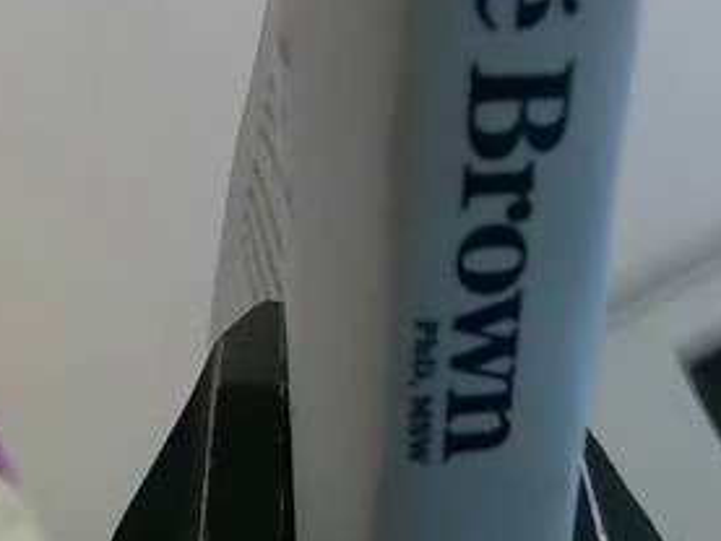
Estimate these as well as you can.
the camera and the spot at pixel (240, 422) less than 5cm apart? No
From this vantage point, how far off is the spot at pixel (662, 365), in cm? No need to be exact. The spot at pixel (662, 365) sits about 92cm away.
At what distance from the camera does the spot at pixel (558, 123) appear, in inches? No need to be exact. I'd say 2in.
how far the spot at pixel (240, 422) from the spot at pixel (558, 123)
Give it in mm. I'd say 36mm.
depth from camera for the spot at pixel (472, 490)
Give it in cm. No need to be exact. 6cm.
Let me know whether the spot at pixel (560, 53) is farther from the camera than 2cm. Yes
